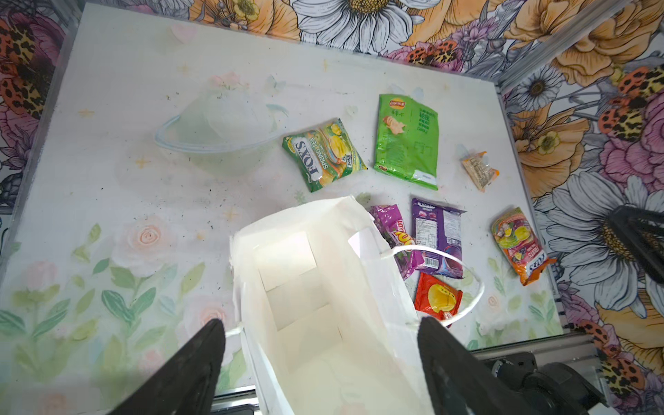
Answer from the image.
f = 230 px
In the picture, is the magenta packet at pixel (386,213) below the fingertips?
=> No.
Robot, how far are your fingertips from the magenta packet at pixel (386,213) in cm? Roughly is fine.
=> About 39 cm.
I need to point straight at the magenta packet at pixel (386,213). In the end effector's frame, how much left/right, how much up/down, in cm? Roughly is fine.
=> 13 cm to the right and 14 cm down.
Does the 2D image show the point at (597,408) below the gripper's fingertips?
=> Yes.
